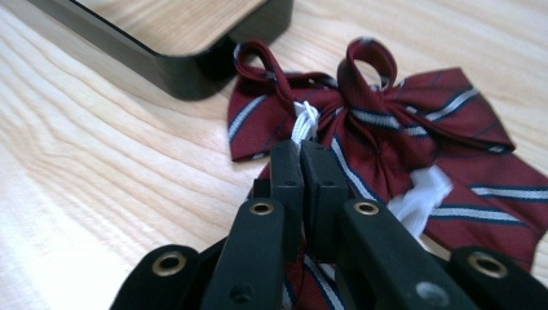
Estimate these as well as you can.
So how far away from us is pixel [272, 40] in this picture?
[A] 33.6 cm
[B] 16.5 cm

[B]

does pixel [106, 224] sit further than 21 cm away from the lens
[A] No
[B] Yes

[A]

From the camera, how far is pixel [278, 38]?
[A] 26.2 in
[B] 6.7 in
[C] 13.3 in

[B]

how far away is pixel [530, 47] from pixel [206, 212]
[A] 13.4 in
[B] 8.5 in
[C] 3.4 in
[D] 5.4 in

[B]

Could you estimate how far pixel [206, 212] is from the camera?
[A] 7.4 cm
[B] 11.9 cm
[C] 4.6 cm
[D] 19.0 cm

[B]

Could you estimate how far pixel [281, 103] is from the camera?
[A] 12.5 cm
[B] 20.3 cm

[A]

